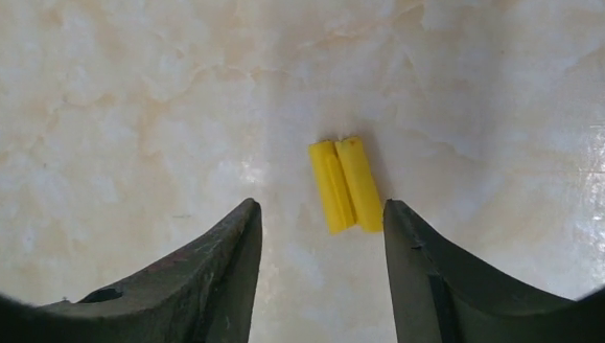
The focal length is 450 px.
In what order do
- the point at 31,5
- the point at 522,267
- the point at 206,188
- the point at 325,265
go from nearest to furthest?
the point at 522,267, the point at 325,265, the point at 206,188, the point at 31,5

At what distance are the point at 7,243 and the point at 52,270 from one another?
43 millimetres

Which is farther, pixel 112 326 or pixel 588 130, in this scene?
pixel 588 130

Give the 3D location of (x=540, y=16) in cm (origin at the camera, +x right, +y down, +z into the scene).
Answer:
(8.8, -5.7, 15.6)

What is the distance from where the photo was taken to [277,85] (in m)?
0.208

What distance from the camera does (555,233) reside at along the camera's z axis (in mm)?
169

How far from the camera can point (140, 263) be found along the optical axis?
0.268 m

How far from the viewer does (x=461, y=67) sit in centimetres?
17.2

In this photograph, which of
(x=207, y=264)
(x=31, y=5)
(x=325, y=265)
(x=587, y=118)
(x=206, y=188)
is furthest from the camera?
(x=31, y=5)

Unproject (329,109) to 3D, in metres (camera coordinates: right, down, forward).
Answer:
(0.012, -0.028, 0.200)

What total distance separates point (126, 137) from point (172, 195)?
1.64 inches

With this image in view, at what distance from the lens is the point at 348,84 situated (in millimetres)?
194

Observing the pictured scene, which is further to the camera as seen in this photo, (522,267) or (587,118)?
(522,267)

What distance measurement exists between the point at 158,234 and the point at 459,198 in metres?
0.164

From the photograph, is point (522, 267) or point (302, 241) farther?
point (302, 241)

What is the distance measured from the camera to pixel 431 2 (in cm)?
17.2

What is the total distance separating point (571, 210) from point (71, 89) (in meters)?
0.262

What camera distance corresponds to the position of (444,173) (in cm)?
18.3

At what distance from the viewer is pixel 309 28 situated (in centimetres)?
19.6

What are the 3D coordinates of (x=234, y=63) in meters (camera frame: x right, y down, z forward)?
(-0.032, -0.052, 0.216)

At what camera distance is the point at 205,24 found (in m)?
0.219

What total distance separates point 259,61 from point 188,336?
0.512ft

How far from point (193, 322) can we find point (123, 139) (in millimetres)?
201
